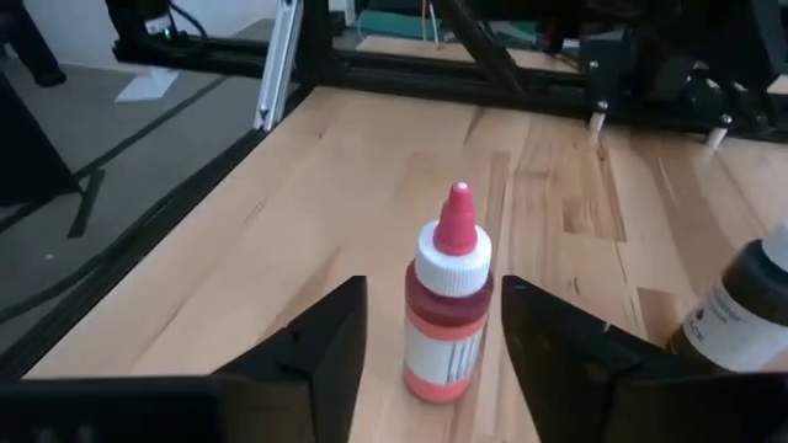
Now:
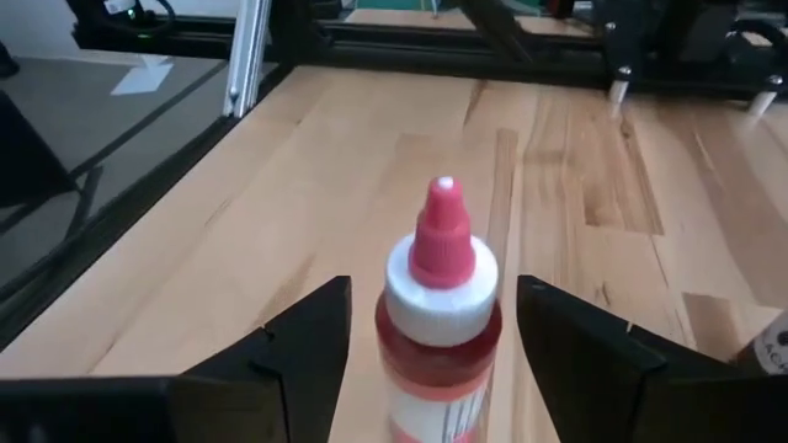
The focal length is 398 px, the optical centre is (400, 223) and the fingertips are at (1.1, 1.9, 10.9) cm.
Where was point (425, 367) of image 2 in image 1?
[439, 311]
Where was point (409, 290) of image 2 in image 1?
[432, 255]
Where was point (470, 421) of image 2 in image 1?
[468, 366]
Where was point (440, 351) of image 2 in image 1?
[450, 300]
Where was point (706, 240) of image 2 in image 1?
[660, 247]
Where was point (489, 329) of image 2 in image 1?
[484, 289]
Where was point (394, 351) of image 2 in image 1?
[418, 301]
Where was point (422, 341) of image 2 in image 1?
[439, 292]
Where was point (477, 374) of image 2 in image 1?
[476, 320]
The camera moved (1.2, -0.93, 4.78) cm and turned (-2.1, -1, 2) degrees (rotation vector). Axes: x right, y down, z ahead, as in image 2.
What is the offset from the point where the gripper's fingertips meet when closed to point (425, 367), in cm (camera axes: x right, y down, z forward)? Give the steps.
Match in image 1: (439, 311)
Lens distortion: small
Without the rotation = (439, 311) rotated by (2.1, 1, -2) degrees = (448, 294)
Parallax in y = 294 - 367 = -73 px
Pixels from centre = 294 - 223 = 71 px
Depth = (focal length × move down - pixels from centre × move ahead) / parallax = (398 × (-0.93) - 71 × 4.78) / (-73) = (-370.14 - 339.38) / (-73) = -709.52 / (-73) = 9.7 cm
Right of the camera = (x - centre x) × depth / focal length = (425 - 400) × 9.7 / 398 = 0.6 cm
Down from the camera = (y - centre y) × depth / focal length = (367 - 223) × 9.7 / 398 = 3.5 cm
From the fingertips = (right, down, depth) - fingertips = (0.6, 3.5, 9.7) - (1.1, 1.9, 10.9) = (-0.5, 1.6, -1.2) cm
Between the fingers? maybe
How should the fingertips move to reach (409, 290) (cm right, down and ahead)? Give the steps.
Match in image 1: (432, 255)
Lens distortion: small
Without the rotation = (432, 255) rotated by (2.1, 1, -2) degrees = (440, 239)
Parallax in y = 239 - 290 = -51 px
Pixels from centre = 239 - 223 = 16 px
Depth = (focal length × move down - pixels from centre × move ahead) / parallax = (398 × (-0.93) - 16 × 4.78) / (-51) = (-370.14 - 76.48) / (-51) = -446.62 / (-51) = 8.8 cm
Right of the camera = (x - centre x) × depth / focal length = (409 - 400) × 8.8 / 398 = 0.2 cm
Down from the camera = (y - centre y) × depth / focal length = (290 - 223) × 8.8 / 398 = 1.5 cm
From the fingertips = (right, down, depth) - fingertips = (0.2, 1.5, 8.8) - (1.1, 1.9, 10.9) = (-0.9, -0.4, -2.1) cm
Between the fingers? maybe
